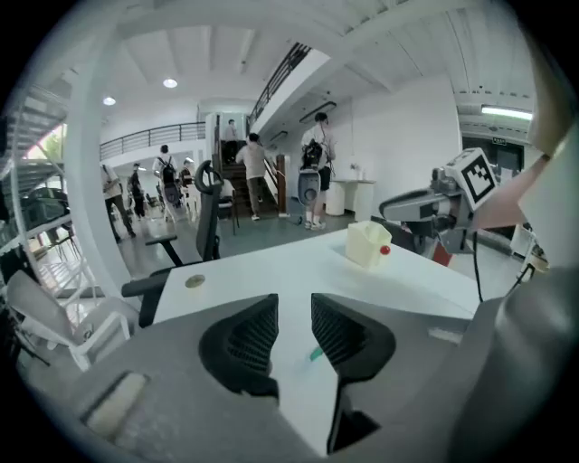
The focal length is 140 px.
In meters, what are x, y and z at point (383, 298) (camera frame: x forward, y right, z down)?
(0.261, 0.213, 0.167)

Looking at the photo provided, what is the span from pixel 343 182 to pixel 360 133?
1098 millimetres

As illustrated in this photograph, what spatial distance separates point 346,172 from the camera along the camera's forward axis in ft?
9.226

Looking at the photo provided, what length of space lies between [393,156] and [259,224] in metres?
2.615

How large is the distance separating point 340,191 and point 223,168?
3453 mm

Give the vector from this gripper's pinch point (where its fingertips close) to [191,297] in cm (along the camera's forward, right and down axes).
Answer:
(14.7, -24.3, 11.3)

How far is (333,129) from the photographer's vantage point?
110.18 inches

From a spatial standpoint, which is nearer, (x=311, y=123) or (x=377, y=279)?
(x=377, y=279)

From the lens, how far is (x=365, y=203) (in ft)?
7.155

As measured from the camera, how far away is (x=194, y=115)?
381.6 centimetres

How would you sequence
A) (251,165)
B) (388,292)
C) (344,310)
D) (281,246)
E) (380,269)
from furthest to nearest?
(251,165) > (281,246) > (380,269) > (388,292) > (344,310)

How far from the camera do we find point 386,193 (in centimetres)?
212.0

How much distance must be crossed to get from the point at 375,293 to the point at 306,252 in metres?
0.255

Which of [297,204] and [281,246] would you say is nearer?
[281,246]

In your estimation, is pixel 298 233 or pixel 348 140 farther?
pixel 348 140

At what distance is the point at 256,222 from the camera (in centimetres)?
245.1

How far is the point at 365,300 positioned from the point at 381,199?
257.6cm

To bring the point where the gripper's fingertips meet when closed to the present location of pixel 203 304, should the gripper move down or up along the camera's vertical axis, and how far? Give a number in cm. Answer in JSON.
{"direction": "down", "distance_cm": 11.7}

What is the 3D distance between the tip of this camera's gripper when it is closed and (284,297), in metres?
0.206

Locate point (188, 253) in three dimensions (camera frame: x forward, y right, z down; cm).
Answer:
(138.6, -122.4, 31.3)

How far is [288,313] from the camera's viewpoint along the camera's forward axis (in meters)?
0.247

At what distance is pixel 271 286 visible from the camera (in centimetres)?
32.1

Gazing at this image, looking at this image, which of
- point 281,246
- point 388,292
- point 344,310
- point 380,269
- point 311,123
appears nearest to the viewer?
point 344,310

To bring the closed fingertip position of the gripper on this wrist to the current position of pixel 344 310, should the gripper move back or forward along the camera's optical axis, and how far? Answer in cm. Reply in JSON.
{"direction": "back", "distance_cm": 3.4}

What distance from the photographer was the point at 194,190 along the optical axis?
2.351 meters

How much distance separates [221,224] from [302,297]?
96.63 inches

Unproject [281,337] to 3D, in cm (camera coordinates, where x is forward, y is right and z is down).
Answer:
(19.6, -1.7, 19.0)
